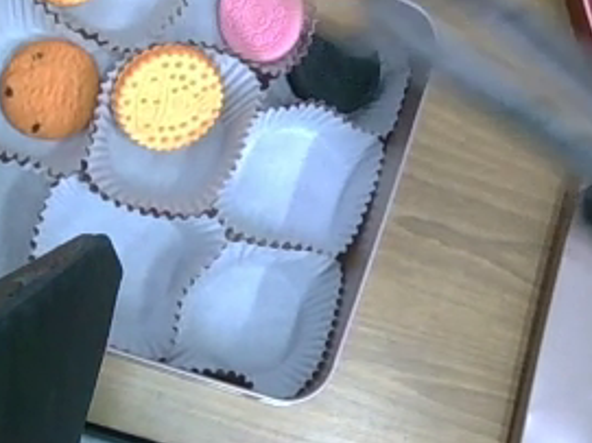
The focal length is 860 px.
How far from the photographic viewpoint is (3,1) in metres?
0.35

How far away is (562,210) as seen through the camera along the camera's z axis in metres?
0.44

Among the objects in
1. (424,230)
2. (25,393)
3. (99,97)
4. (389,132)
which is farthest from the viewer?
(424,230)

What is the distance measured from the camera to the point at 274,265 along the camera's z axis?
38.0 cm

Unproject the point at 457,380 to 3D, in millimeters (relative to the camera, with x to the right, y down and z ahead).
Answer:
(80, 78, 423)

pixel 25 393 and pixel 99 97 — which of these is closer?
pixel 25 393

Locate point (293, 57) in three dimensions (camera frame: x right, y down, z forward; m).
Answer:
(-0.001, -0.072, 0.373)

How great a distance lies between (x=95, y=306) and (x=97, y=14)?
256 millimetres

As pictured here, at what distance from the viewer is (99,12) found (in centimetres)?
37.2

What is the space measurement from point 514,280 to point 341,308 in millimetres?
114

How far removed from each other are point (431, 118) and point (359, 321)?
10.7cm

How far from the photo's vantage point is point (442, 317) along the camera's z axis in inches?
16.59

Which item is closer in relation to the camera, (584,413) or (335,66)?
(335,66)

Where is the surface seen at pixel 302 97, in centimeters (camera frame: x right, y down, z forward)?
(0.3, -5.7, 38.7)

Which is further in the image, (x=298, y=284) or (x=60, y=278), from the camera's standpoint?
(x=298, y=284)

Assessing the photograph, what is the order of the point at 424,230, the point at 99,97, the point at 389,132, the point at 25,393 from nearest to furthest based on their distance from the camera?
the point at 25,393, the point at 99,97, the point at 389,132, the point at 424,230

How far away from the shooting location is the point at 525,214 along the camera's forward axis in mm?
437

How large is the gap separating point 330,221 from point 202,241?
5.9cm

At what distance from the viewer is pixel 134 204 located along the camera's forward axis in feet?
1.16

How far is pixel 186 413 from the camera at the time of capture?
38.3 centimetres

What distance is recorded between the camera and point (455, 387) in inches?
16.62

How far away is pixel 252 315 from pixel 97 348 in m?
0.24

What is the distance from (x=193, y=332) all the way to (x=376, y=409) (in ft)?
0.33
